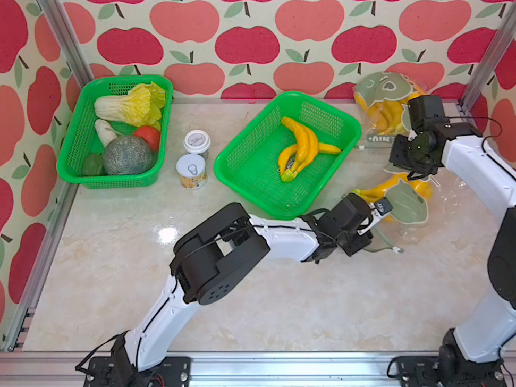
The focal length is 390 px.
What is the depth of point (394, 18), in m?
1.060
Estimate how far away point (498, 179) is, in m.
0.549
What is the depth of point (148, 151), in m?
1.009
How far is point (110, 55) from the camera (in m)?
1.142
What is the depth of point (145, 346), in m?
0.615
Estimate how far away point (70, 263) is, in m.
0.907
